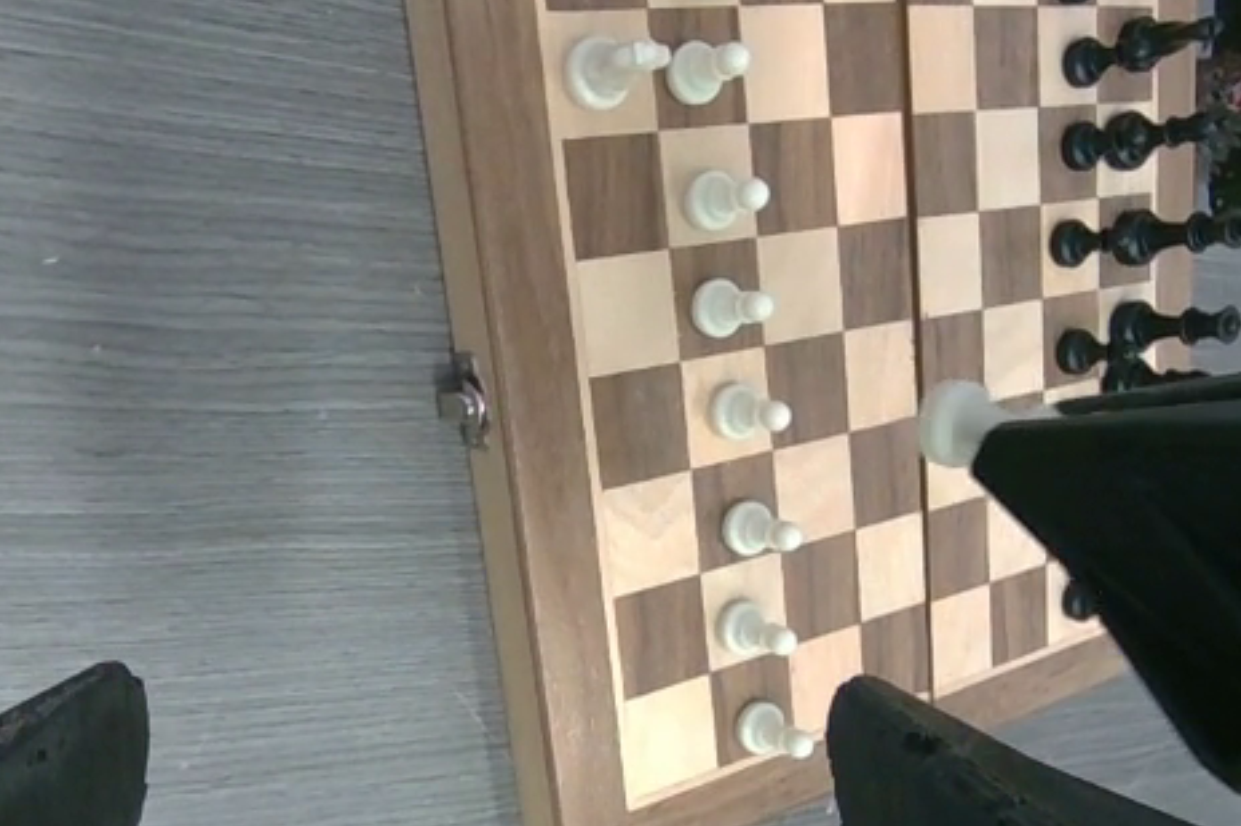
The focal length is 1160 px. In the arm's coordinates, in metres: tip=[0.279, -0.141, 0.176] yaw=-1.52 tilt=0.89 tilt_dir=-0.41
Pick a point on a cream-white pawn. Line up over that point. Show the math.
Cream-white pawn: at (766, 736)
Going straight down, the gripper lands at: (183, 565)
Offset right in the picture ≈ 0.164 m
Offset up in the picture ≈ -0.057 m
Picture right, in the arm's axes = (cos(yaw), sin(yaw)) = (cos(-1.52), sin(-1.52)) = (0.051, -0.999)
Picture up, in the arm's axes = (-sin(yaw), cos(yaw)) = (0.999, 0.051)
Move = offset right × picture right + offset up × picture up = 0.164 × (0.051, -0.999) + (-0.057) × (0.999, 0.051) = (-0.049, -0.167) m
New position = tip + move = (0.279, -0.141) + (-0.049, -0.167) = (0.230, -0.308) m
Length of the move = √((-0.049)² + (-0.167)²) = 0.174 m
Lined up before the move (within 0.02 m)? 0.174 ≥ 0.02, so no
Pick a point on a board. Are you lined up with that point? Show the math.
Board: at (899, 108)
Going straight down, the gripper lands at: (183, 565)
Offset right in the picture ≈ 0.206 m
Offset up in the picture ≈ 0.130 m
Picture right, in the arm's axes = (cos(yaw), sin(yaw)) = (cos(-1.52), sin(-1.52)) = (0.051, -0.999)
Picture up, in the arm's axes = (-sin(yaw), cos(yaw)) = (0.999, 0.051)
Move = offset right × picture right + offset up × picture up = 0.206 × (0.051, -0.999) + 0.130 × (0.999, 0.051) = (0.140, -0.199) m
New position = tip + move = (0.279, -0.141) + (0.140, -0.199) = (0.419, -0.340) m
Length of the move = √(0.140² + (-0.199)²) = 0.243 m
Lined up (within 0.02 m)? 0.243 ≥ 0.02, so no
